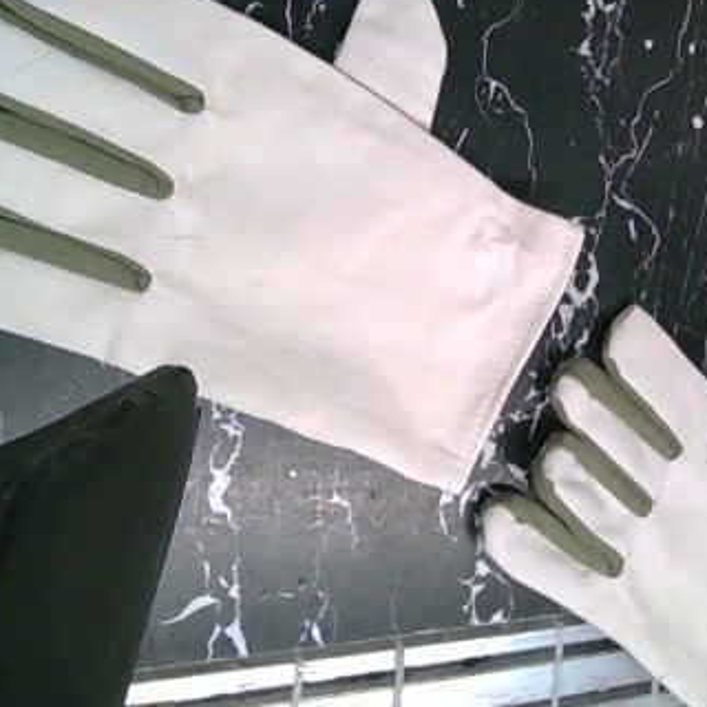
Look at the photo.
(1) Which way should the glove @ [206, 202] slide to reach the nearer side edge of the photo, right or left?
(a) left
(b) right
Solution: a
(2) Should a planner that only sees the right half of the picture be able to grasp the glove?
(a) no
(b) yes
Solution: a
